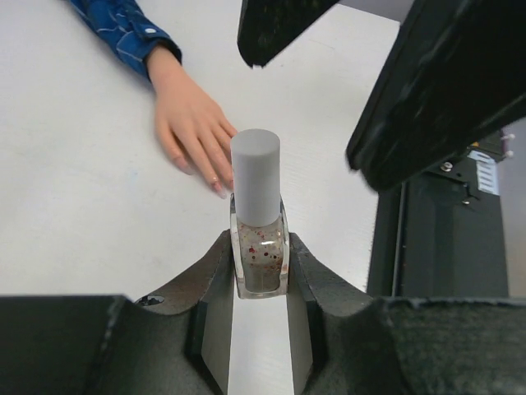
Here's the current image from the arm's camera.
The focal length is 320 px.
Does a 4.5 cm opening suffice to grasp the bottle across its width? Yes
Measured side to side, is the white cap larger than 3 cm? No
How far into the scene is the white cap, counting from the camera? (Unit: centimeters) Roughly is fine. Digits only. 10
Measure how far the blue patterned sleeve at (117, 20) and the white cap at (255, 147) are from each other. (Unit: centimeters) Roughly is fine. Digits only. 48
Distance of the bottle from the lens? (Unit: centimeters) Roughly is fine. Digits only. 11
